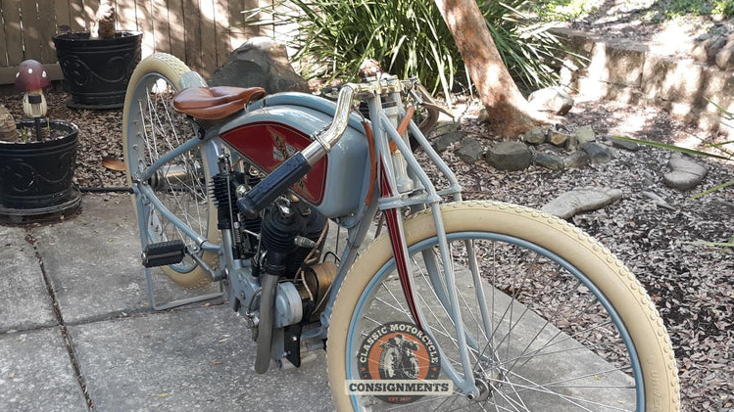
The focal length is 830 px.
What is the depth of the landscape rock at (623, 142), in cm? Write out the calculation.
Edge pixels: (609, 139), (641, 148)
True size ≈ 20.6 cm
Apparent size = √((641 - 609)² + (148 - 139)²) = 33 px
Distance from the camera = focal length · true size / apparent size = 830 · 20.6 / 33 = 518.1 cm
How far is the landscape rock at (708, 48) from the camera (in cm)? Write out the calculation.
Edge pixels: (694, 41), (728, 41)
True size ≈ 23.1 cm
Apparent size = 728 - 694 = 34 px
Distance from the camera = focal length · true size / apparent size = 830 · 23.1 / 34 = 563.9 cm
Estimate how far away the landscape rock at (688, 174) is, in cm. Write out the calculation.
Edge pixels: (667, 162), (705, 176)
True size ≈ 21.9 cm
Apparent size = √((705 - 667)² + (176 - 162)²) = 40 px
Distance from the camera = focal length · true size / apparent size = 830 · 21.9 / 40 = 454.4 cm
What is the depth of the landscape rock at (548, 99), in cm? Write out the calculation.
Edge pixels: (529, 95), (573, 106)
True size ≈ 30.3 cm
Apparent size = √((573 - 529)² + (106 - 95)²) = 45 px
Distance from the camera = focal length · true size / apparent size = 830 · 30.3 / 45 = 558.9 cm
